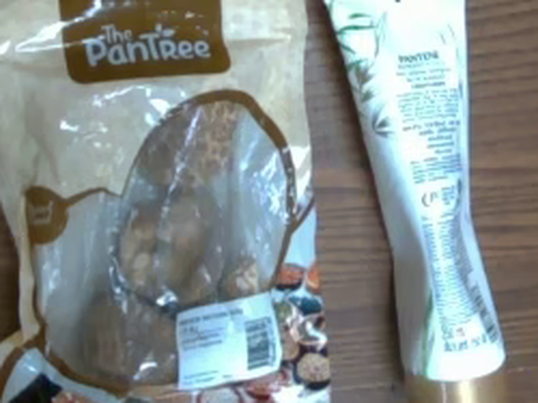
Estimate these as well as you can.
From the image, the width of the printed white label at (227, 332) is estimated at 4.5 cm.
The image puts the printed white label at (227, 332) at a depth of 31.5 cm.
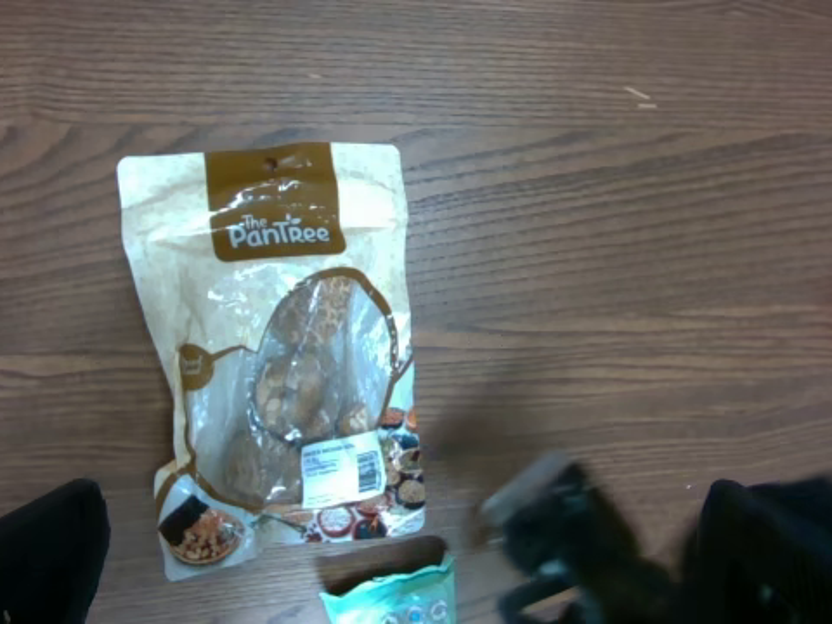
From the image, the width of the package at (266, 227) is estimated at 13.3 cm.
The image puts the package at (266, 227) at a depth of 29.6 cm.
